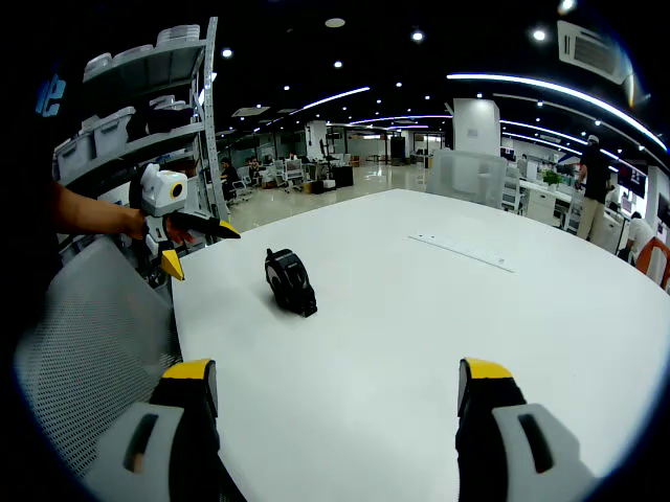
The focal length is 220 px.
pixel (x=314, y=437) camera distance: 166 mm
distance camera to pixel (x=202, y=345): 272 mm
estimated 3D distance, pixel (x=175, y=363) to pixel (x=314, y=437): 250 mm
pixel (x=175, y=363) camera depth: 249 mm
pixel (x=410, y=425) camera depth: 170 mm
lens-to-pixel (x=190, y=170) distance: 1055 mm
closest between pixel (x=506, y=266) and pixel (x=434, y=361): pixel (x=434, y=361)
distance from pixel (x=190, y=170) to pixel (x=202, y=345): 1251 mm
